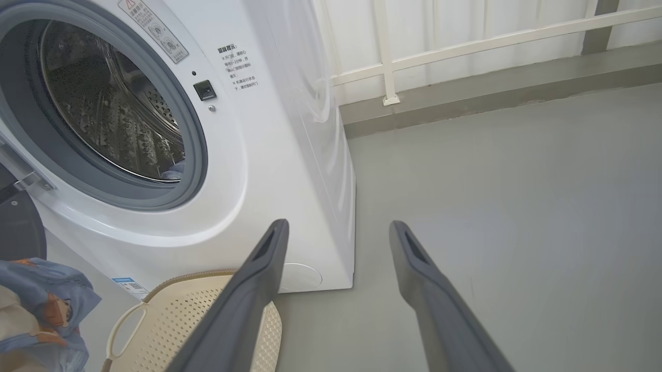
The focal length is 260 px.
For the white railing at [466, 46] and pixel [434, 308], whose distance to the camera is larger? the white railing at [466, 46]
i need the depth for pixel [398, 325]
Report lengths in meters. about 0.467 meters
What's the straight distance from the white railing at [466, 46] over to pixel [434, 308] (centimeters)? about 116.7 centimeters
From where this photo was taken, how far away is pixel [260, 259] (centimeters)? about 8.1 centimeters
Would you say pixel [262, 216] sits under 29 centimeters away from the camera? nope
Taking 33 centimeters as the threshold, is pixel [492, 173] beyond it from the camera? yep
